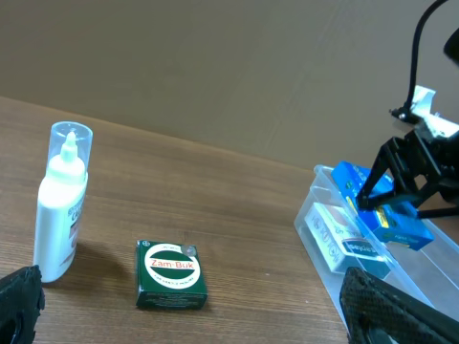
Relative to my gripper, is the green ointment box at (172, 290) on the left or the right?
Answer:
Left
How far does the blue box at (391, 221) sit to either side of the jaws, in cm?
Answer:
Right 23.0cm
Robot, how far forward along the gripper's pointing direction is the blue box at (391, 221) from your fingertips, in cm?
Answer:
22.7cm
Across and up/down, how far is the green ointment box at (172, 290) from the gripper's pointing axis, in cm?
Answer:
Left 1.9cm, down 14.5cm
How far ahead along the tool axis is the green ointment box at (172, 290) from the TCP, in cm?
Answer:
13.3cm
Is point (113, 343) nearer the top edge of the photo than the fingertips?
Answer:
No
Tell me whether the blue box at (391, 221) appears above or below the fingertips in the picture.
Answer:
Above
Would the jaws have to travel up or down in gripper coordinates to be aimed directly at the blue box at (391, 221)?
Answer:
Down
